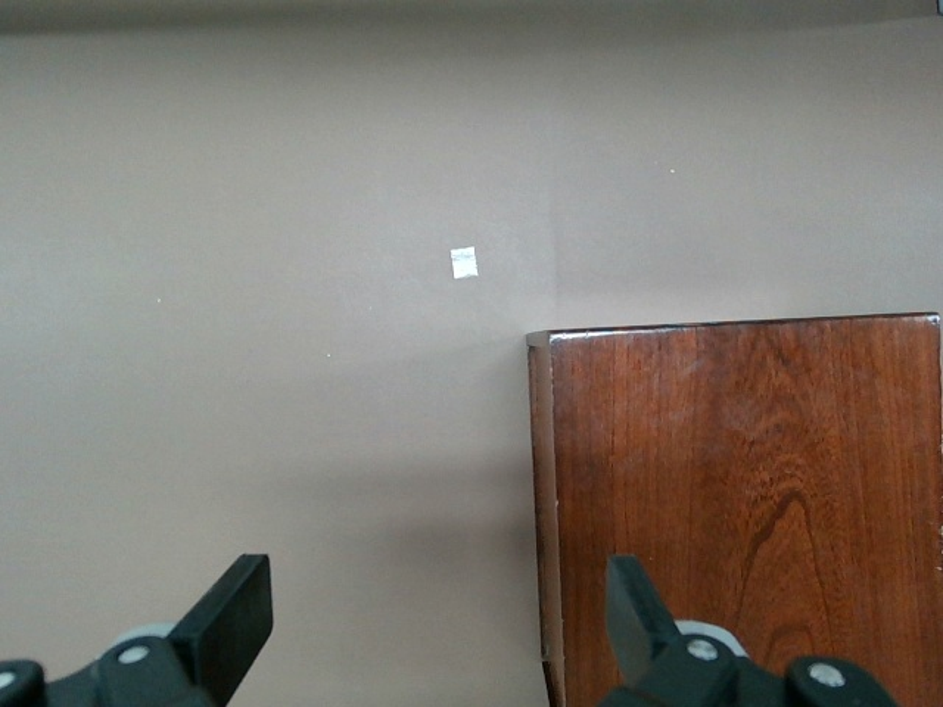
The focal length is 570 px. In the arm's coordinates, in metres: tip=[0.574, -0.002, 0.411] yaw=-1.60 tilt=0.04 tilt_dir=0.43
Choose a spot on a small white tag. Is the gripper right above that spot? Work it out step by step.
Small white tag: at (464, 262)
Going straight down, the gripper lands at: (474, 400)
Error right in the image ≈ -0.007 m
Error up in the image ≈ 0.139 m
Image right, in the arm's axes = (cos(yaw), sin(yaw)) = (cos(-1.60), sin(-1.60)) = (-0.029, -1.000)
Image up, in the arm's axes = (-sin(yaw), cos(yaw)) = (1.000, -0.029)
Move = error right × image right + error up × image up = -0.007 × (-0.029, -1.000) + 0.139 × (1.000, -0.029) = (0.139, 0.003) m
Target = tip + move = (0.574, -0.002) + (0.139, 0.003) = (0.713, 0.001) m
Distance to move = √(0.139² + 0.003²) = 0.139 m
Lined up (within 0.02 m)? 0.139 ≥ 0.02, so no
